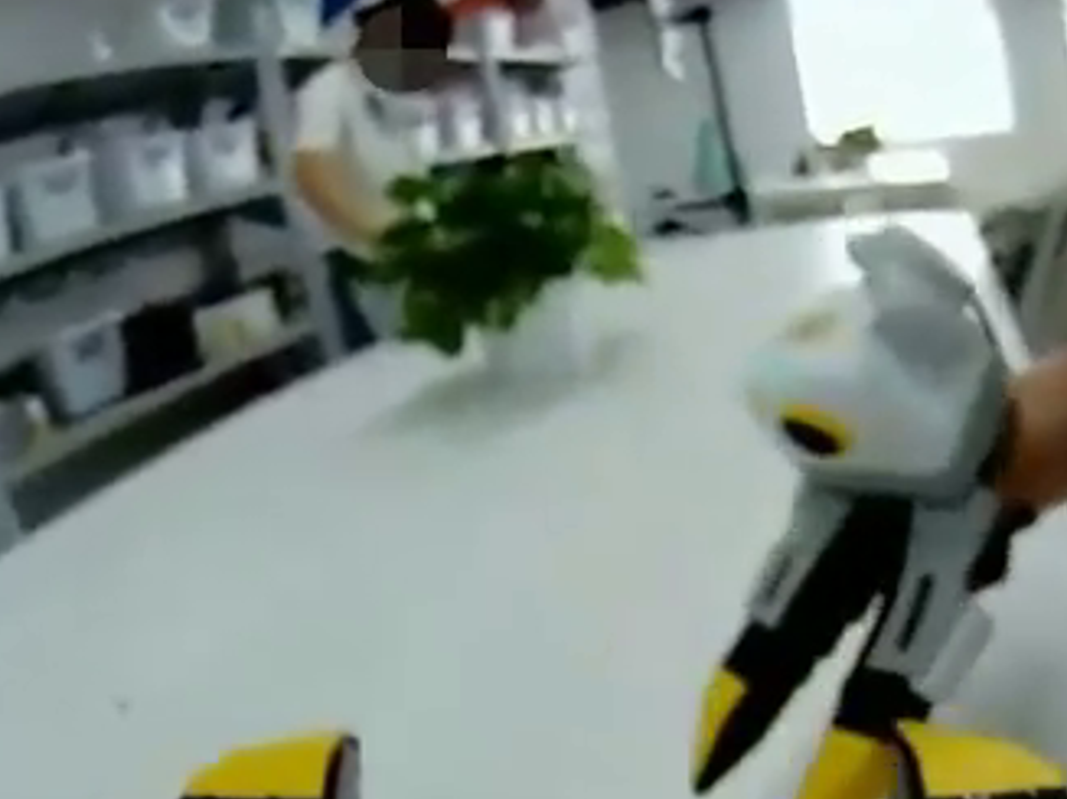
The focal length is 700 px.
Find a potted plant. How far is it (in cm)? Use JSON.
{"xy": [494, 239], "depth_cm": 78.1}
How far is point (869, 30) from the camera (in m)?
4.24
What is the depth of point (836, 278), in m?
1.12
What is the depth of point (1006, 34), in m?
3.80
